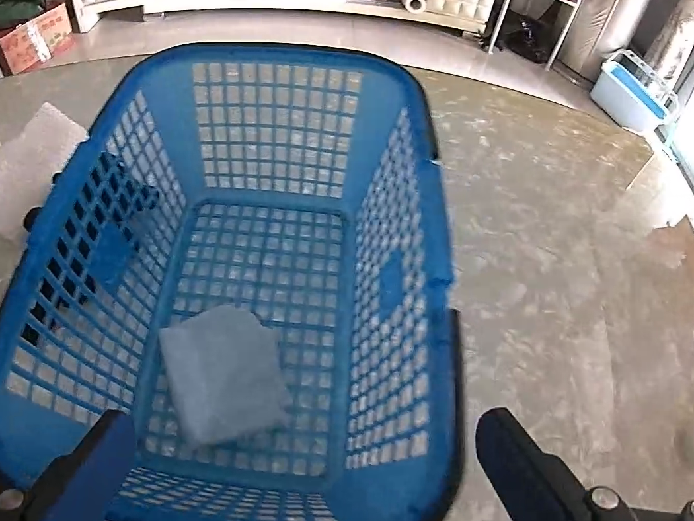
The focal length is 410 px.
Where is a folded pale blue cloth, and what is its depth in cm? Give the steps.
Pixel: (223, 374)
Opposite edges: (168, 387), (281, 362)
Apparent size = √((281 − 168)² + (387 − 362)²) = 116 px
Real size ≈ 7.7 cm
Depth = focal length × real size ÷ apparent size = 410 × 7.7 ÷ 116 = 27.2 cm
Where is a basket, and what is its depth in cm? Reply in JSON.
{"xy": [239, 90], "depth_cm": 25.2}
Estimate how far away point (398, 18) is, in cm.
137.4
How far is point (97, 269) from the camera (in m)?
0.21
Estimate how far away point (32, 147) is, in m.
0.30
